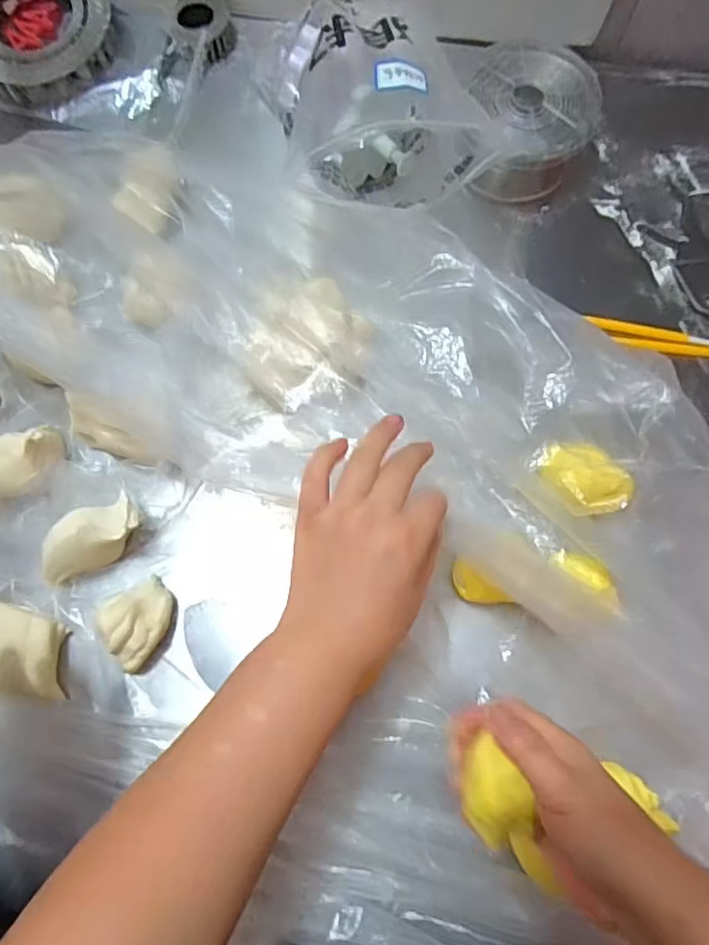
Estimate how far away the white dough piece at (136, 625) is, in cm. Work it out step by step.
Opposite edges: (106, 649), (174, 596)
Real size ≈ 6.3 cm
Size in pixels = √((174 − 106)² + (649 − 596)²) = 86 px
Focal length ≈ 590 px
Distance = focal length × real size / size in pixels = 590 × 6.3 / 86 = 43.2 cm
